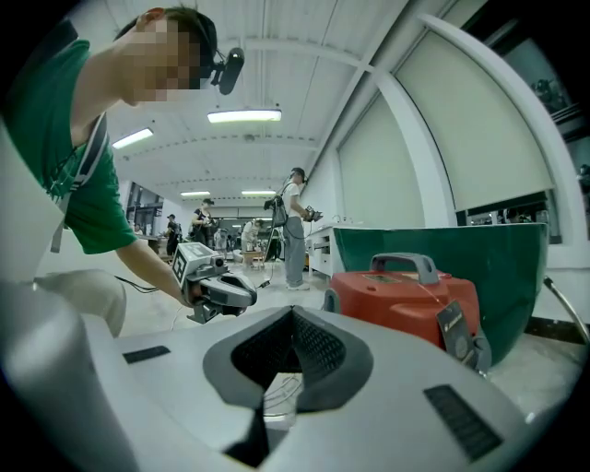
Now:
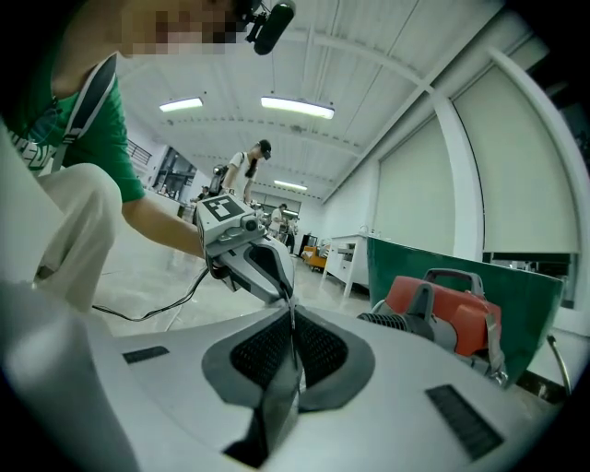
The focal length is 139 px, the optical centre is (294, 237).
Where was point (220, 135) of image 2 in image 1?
[178, 160]
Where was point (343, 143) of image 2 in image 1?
[298, 140]
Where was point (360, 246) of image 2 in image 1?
[333, 237]
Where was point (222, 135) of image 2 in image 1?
[179, 159]
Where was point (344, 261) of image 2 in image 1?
[323, 255]
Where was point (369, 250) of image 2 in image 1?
[337, 241]
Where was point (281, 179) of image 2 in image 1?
[248, 188]
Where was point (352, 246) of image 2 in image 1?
[327, 238]
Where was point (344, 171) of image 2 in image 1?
[307, 167]
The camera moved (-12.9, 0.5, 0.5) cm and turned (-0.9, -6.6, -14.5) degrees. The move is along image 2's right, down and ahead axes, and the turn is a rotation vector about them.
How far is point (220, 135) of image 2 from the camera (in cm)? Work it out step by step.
Match in image 1: (178, 160)
Lens distortion: too large to triangulate
Depth ≈ 307.9 cm
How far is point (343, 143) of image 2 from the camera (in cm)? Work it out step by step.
Match in image 1: (298, 140)
Lens distortion: too large to triangulate
Depth ≈ 259.2 cm
